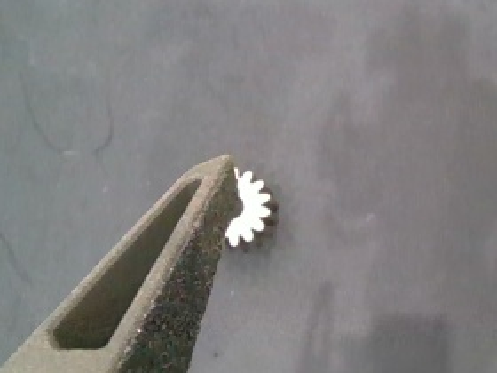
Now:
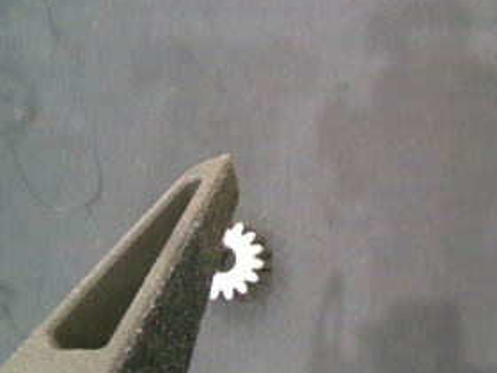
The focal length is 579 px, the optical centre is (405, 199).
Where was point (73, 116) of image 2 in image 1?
[88, 63]
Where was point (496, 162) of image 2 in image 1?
out of view
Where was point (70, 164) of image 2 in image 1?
[82, 109]
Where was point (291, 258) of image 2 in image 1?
[297, 212]
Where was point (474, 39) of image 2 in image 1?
[487, 10]
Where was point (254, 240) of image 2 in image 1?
[263, 189]
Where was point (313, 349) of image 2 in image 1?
[314, 302]
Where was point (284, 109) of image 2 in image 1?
[297, 67]
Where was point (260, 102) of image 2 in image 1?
[273, 59]
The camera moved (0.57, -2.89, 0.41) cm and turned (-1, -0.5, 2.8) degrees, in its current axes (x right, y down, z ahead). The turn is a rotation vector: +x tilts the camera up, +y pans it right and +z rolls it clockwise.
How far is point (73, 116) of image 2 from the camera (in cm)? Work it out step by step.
Match in image 1: (88, 63)
Lens distortion: small
Corrected for the turn = (88, 63) rotated by (1, 0.5, -2.8) degrees = (87, 69)
Disparity in y = 69 − 116 = -47 px
Pixels from centre = 69 − 199 = -130 px
Depth = (focal length × move down − pixels from centre × move ahead) ÷ disparity = (579 × (-2.89) − (-130) × 0.41) ÷ (-47) = (-1673.31 − (-53.3)) ÷ (-47) = -1620.01 ÷ (-47) = 34.5 cm
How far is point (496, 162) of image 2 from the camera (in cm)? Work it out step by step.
Match in image 1: out of view, so can't triangulate
Depth ≈ 34.4 cm
